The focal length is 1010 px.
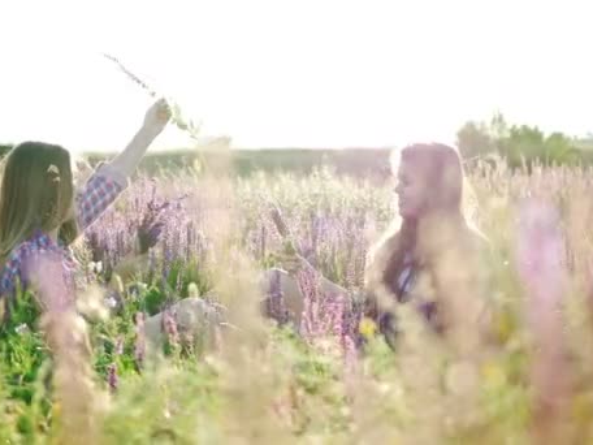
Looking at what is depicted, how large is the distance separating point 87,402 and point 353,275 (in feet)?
8.96

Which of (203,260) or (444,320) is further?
(203,260)

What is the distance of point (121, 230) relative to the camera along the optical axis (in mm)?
5874

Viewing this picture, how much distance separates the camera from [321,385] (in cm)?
200

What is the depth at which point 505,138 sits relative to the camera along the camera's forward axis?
39762 mm

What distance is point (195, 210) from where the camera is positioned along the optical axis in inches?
266

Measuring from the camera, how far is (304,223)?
6.83 m

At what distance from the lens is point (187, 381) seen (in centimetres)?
196

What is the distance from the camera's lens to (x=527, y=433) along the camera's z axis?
4.87 ft

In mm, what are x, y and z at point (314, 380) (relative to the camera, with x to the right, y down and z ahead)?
(33, 298, 1896)

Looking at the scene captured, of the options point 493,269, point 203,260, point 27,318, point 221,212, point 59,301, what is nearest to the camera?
point 221,212

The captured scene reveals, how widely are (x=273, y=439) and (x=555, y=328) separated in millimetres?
415

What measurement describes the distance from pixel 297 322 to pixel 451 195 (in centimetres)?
92

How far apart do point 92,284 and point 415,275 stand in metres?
1.38

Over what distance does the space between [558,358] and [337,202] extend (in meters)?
7.44

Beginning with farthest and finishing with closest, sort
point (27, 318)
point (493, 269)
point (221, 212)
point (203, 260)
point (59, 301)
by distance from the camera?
point (203, 260)
point (27, 318)
point (493, 269)
point (59, 301)
point (221, 212)

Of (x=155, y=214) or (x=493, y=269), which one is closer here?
(x=493, y=269)

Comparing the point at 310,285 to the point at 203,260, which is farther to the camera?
the point at 203,260

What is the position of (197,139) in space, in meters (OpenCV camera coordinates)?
(-0.28, -0.23, 2.86)

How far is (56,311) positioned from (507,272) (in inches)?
89.4

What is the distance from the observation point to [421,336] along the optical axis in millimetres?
1549

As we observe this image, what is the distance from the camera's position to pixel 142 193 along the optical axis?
7.68 m

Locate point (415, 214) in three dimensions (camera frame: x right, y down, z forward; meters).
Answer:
(0.53, -0.04, 4.48)
